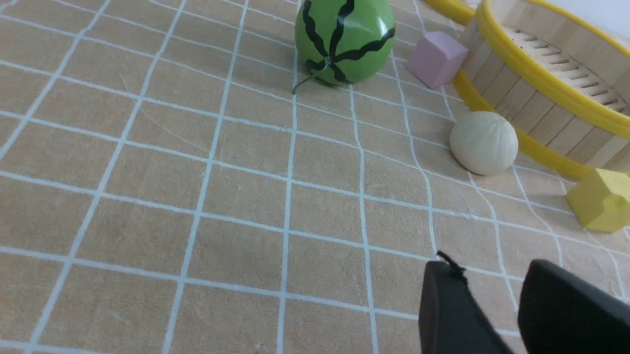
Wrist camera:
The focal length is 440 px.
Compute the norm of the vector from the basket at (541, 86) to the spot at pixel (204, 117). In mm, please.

~264 mm

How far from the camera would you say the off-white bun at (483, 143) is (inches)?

13.0 in from the camera.

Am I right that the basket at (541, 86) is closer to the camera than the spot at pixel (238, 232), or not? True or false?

False.

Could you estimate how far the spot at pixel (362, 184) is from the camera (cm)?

Roughly 28.5 cm from the viewpoint.

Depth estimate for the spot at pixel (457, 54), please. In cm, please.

Estimated at 39.1 cm.

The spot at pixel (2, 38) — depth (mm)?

Roughly 262 mm from the viewpoint.

